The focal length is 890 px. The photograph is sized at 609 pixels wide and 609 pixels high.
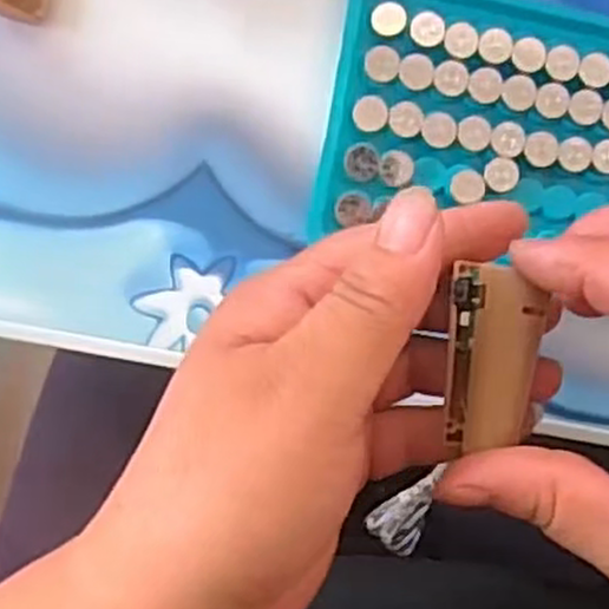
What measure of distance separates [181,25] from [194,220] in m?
0.06

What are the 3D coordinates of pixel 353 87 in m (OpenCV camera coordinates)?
(0.016, -0.070, 0.294)

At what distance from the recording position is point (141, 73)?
0.972ft

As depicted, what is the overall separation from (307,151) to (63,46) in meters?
0.09

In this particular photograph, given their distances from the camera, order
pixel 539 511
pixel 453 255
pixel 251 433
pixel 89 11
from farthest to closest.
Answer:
1. pixel 89 11
2. pixel 453 255
3. pixel 539 511
4. pixel 251 433

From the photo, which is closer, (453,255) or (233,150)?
(453,255)

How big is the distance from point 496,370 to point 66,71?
17.1 cm

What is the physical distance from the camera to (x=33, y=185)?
298 mm

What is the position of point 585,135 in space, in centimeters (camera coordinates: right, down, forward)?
(9.3, -5.6, 30.0)

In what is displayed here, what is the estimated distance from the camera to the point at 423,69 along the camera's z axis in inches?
11.62

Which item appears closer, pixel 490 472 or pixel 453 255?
pixel 490 472

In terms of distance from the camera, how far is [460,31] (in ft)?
0.97

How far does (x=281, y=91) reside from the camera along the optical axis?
0.29m

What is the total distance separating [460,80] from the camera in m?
0.30

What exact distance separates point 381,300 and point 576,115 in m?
0.14

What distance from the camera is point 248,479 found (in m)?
0.19

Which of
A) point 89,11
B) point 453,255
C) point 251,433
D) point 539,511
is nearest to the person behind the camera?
point 251,433

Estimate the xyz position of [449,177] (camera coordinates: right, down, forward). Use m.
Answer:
(0.048, -0.041, 0.298)

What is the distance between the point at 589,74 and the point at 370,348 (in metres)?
0.15

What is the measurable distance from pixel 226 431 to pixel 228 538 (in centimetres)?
2.3

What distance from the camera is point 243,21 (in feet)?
0.97

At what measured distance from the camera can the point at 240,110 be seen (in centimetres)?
29.6

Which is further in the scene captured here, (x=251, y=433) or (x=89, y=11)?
(x=89, y=11)
